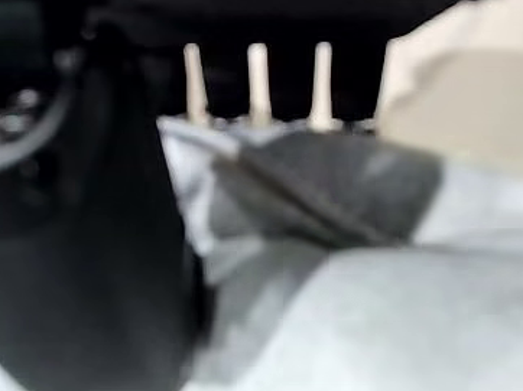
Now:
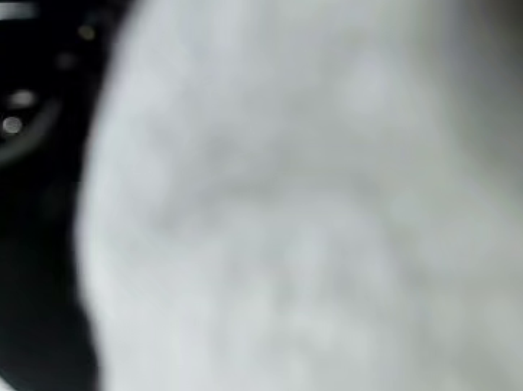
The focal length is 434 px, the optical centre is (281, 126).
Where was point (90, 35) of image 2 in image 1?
on the gripper
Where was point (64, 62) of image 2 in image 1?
on the gripper
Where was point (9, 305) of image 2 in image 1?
on the gripper
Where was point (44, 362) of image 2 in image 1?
on the gripper
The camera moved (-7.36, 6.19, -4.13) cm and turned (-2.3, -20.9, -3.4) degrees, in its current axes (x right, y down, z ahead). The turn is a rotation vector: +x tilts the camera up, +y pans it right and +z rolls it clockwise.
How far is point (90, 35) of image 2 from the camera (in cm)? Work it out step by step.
In image 1: it moves with the camera, so can't triangulate
Depth by eye ≈ 6.0 cm
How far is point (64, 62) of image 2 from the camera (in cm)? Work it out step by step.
In image 1: it moves with the camera, so can't triangulate
Depth by eye ≈ 5.8 cm
